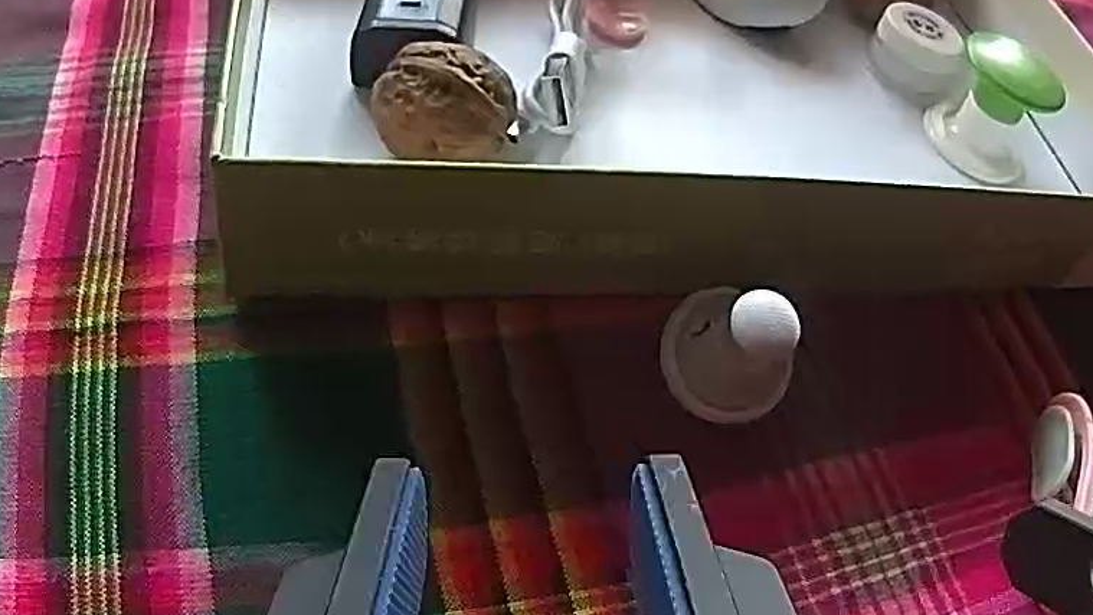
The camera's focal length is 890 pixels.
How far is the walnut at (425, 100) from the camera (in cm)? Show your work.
Actual size ≈ 3.0 cm
Edges: (370, 100), (516, 100)
Size in the image = 516 - 370 = 146 px
Depth = focal length * actual size / size in the image = 890 * 3.0 / 146 = 18.3 cm
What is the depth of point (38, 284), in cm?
15.6
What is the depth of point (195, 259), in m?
0.167
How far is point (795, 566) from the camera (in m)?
0.147
